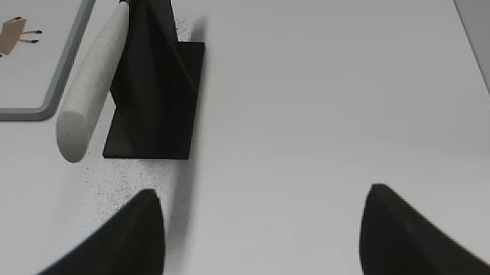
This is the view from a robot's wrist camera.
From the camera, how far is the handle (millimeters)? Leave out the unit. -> 268
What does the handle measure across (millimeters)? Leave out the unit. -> 22
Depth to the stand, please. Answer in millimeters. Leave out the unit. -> 406
